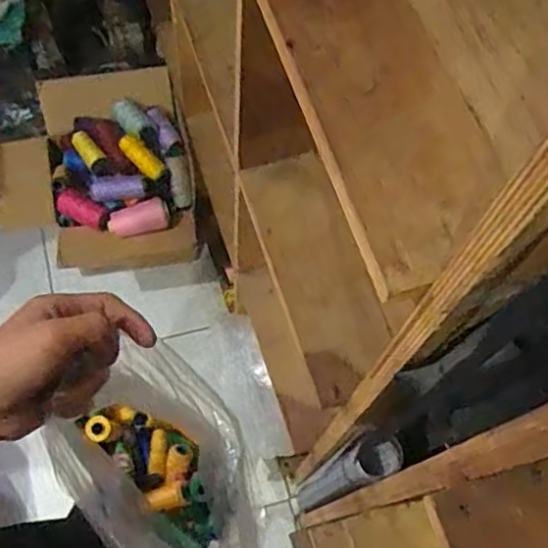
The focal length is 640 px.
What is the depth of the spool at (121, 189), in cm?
120.7
